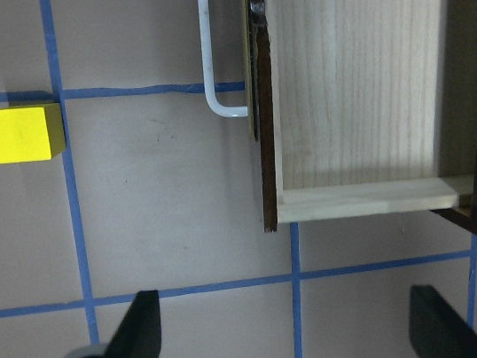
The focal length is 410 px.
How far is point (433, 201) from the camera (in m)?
0.31
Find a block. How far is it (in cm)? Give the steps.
Location: (26, 132)
Endpoints: (23, 105), (29, 161)
Apparent span = √((29 - 23)² + (161 - 105)²) = 56 px
Real span ≈ 5.1 cm
Depth = focal length · real span / apparent span = 410 · 5.1 / 56 = 37.3 cm
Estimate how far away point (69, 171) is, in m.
0.43
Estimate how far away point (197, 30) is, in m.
0.43
